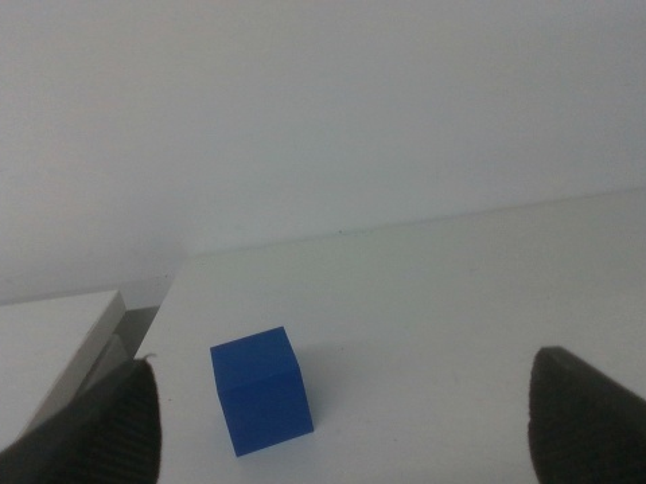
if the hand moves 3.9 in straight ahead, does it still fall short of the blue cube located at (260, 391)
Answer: Yes.
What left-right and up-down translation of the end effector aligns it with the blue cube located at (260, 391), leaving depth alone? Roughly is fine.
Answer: Left by 2 in; down by 6 in.
